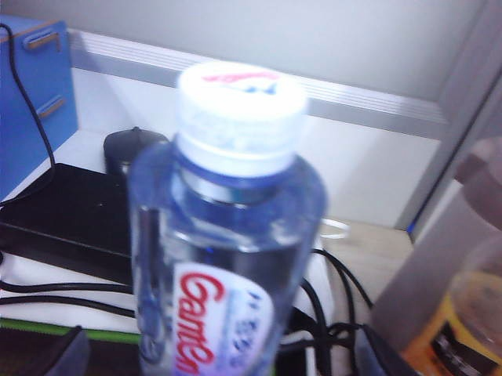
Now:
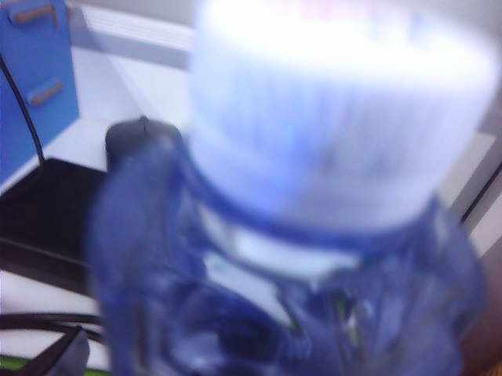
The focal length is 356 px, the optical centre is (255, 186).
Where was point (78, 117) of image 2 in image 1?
[79, 128]
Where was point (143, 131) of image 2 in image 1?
[137, 139]
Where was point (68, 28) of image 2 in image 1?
[69, 52]
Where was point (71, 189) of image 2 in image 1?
[78, 187]
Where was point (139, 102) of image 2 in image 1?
[132, 114]
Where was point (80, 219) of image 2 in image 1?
[87, 211]
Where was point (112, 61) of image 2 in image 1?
[107, 79]
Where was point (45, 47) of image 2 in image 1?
[50, 69]
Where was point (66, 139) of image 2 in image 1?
[68, 148]
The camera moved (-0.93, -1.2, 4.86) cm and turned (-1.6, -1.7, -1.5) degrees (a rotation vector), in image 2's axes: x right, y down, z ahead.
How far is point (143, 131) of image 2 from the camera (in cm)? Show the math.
Match in image 1: (137, 139)
Lens distortion: small
Corrected for the turn = (137, 139) rotated by (1.6, 1.7, 1.5) degrees = (150, 126)
Parallax in x = 150 - 143 = 7 px, too small to triangulate
Depth ≈ 31.0 cm
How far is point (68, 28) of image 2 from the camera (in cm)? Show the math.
Match in image 1: (69, 52)
Lens distortion: small
Corrected for the turn = (69, 52) rotated by (1.6, 1.7, 1.5) degrees = (84, 38)
Parallax in x = 84 - 68 = 16 px
Pixels from centre = 84 - 255 = -171 px
Depth = (focal length · move right - pixels from centre · move ahead) / parallax = (356 · (-0.93) - (-171) · 4.86) / 16 = (-331.08 - (-831.06)) / 16 = 499.98 / 16 = 31.2 cm
